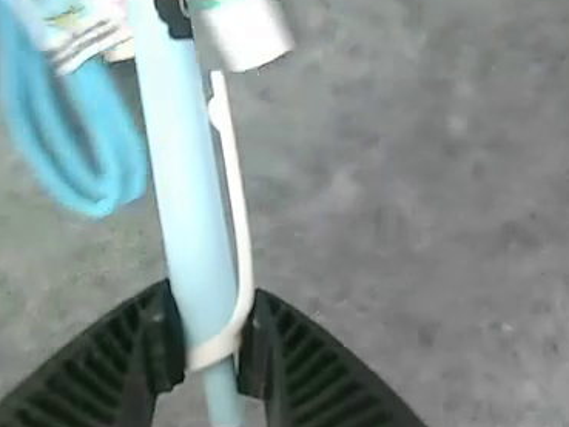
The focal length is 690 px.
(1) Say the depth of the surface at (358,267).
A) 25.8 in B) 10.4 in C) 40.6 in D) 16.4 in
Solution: B)
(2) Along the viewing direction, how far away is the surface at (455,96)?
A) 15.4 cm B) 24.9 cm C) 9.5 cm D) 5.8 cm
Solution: B)
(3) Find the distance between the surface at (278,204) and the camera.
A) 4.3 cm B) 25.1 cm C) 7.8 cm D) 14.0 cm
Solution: B)
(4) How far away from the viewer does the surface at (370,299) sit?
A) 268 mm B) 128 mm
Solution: A)
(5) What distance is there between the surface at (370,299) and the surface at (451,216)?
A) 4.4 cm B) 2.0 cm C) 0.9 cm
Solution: A)
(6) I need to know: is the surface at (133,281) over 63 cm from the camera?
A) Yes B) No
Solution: B)
